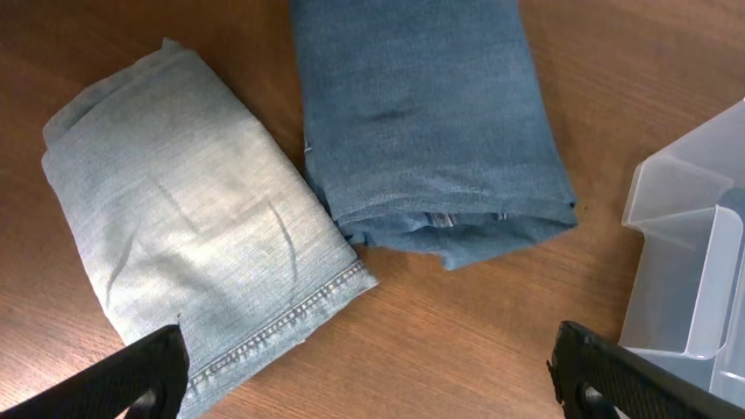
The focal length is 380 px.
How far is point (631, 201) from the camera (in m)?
0.32
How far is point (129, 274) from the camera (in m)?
0.26
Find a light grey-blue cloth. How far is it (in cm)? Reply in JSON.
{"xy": [218, 255], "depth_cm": 26.6}
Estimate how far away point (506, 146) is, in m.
0.27
